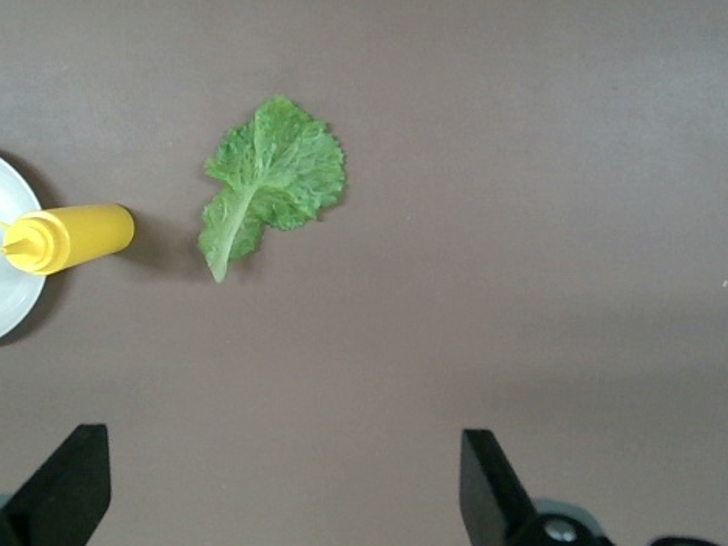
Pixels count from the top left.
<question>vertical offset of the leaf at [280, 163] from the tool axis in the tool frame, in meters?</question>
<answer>You'd move 0.070 m up.</answer>
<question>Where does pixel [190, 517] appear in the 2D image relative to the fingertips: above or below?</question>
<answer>Pixel [190, 517] appears below the fingertips in the 2D image.</answer>
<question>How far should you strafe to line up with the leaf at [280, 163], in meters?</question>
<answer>From here, 0.031 m left.</answer>
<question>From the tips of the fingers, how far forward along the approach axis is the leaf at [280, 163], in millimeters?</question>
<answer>The leaf at [280, 163] is 397 mm ahead.</answer>
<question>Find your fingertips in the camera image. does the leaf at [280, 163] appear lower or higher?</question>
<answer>In the camera image, the leaf at [280, 163] appears higher than the fingertips.</answer>
